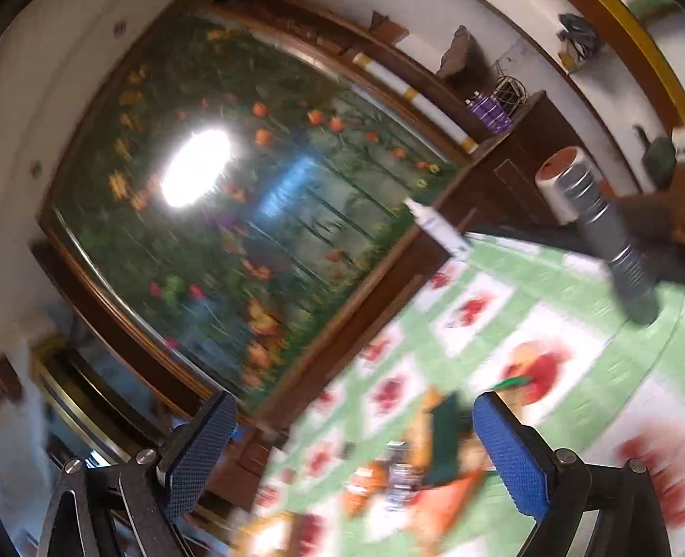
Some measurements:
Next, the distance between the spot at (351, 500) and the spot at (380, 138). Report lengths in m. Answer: 1.44 m
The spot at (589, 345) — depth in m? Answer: 0.21 m
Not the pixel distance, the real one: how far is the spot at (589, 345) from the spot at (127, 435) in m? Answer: 2.66 m
